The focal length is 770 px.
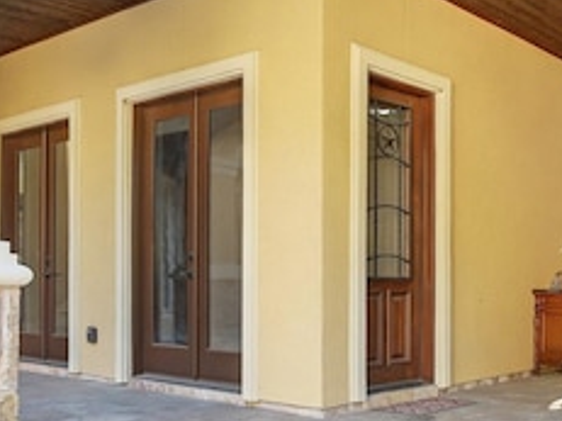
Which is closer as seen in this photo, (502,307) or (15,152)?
(502,307)

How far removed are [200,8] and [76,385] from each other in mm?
3000

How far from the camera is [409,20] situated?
5475 millimetres

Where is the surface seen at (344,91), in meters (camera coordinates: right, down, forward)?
(0.43, -0.76, 4.98)

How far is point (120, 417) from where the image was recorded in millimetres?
4791

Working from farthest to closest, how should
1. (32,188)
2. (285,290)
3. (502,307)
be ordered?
(32,188) > (502,307) > (285,290)

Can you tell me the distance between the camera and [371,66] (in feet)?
17.0

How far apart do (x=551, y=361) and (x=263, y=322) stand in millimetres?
2934

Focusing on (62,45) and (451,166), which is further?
(62,45)

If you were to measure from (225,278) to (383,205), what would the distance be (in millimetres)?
1252

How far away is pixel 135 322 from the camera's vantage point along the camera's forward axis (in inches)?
247

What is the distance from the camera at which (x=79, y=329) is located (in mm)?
6688

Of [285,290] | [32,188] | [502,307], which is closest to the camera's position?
[285,290]

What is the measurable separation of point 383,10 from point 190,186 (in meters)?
1.92

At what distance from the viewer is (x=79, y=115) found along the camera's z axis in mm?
6846

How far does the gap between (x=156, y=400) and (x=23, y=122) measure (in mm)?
3219

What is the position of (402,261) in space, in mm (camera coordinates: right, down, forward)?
(910, 379, 5595)

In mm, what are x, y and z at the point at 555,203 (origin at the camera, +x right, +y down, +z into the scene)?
(2567, -75, 6856)

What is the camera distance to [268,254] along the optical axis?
5.10 m

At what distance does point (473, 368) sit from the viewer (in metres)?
5.85

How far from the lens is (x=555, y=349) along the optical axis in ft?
21.1

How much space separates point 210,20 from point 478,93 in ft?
6.92
